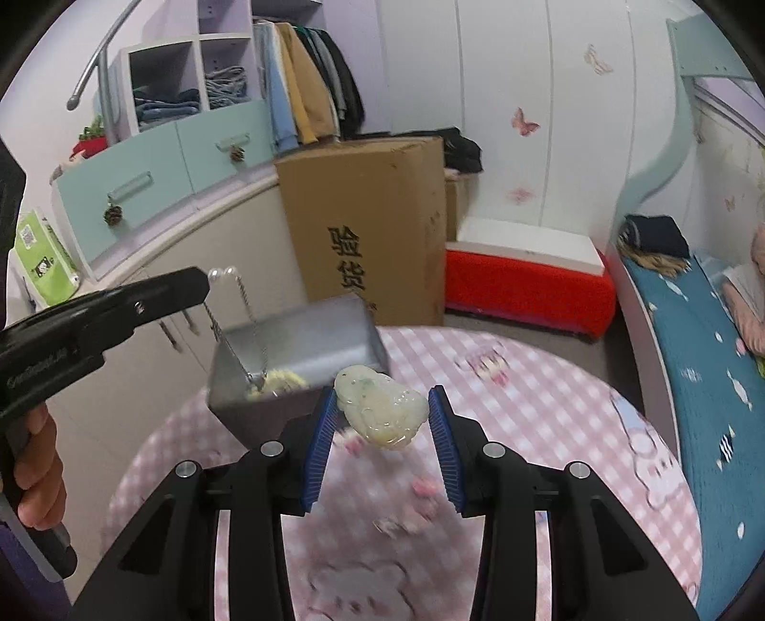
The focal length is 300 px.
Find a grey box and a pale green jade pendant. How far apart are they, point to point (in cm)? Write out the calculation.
Grey box: pixel (297, 354), depth: about 29.6 cm
Pale green jade pendant: pixel (381, 413), depth: about 11.7 cm
Difference in the image plane: about 8.9 cm
Depth difference = 29.6 - 11.7 = 17.9 cm
Total distance = sqrt(difference in the image plane^2 + depth difference^2) = sqrt(8.9^2 + 17.9^2) = 20.0 cm
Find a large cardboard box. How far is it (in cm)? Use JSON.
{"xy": [368, 225], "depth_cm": 79.5}
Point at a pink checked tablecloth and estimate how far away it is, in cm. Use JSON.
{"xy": [526, 411], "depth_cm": 23.1}
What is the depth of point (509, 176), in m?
1.16
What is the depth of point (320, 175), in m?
0.74
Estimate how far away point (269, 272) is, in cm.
91.1
